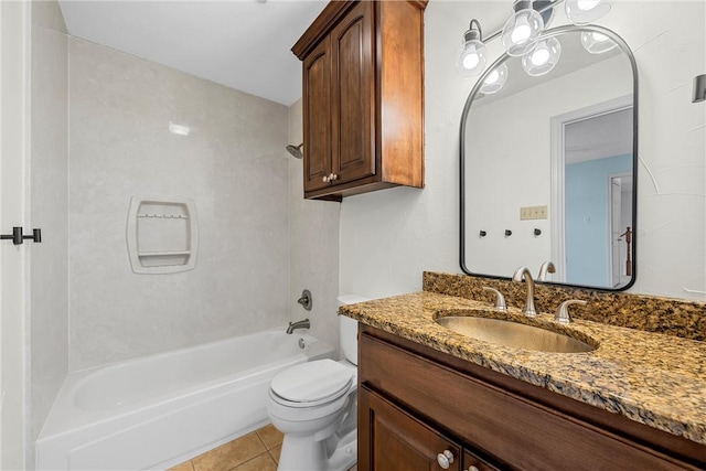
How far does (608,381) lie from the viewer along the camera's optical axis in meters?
0.50

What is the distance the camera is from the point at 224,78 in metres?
2.25

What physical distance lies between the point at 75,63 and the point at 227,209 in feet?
4.09

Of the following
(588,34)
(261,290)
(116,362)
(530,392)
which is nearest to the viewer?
(530,392)

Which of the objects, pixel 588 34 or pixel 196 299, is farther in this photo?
pixel 196 299

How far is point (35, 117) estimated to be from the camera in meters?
1.24

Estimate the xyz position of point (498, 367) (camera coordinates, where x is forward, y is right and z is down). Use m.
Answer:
(0.59, 0.30, 0.27)

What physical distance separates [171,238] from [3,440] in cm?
144

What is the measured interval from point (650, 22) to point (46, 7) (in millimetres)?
2438

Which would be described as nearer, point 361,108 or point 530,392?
point 530,392

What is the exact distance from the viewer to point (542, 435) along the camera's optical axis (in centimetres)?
55

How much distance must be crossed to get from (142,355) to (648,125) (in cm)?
285

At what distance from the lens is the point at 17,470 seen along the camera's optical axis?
3.35ft

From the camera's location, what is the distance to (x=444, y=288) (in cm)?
129

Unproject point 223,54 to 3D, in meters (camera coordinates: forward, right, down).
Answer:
(1.95, -0.88, -1.22)

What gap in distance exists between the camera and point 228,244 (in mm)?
2391

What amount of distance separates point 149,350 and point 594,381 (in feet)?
8.17

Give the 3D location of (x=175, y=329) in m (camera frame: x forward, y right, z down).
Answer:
(2.14, -1.32, 0.70)

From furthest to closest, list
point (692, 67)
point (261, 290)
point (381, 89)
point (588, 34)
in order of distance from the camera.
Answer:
point (261, 290) > point (381, 89) > point (588, 34) > point (692, 67)

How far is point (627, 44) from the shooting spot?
854 mm

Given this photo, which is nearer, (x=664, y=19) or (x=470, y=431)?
(x=470, y=431)

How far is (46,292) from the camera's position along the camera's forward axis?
139cm

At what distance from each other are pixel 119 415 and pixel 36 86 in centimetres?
153
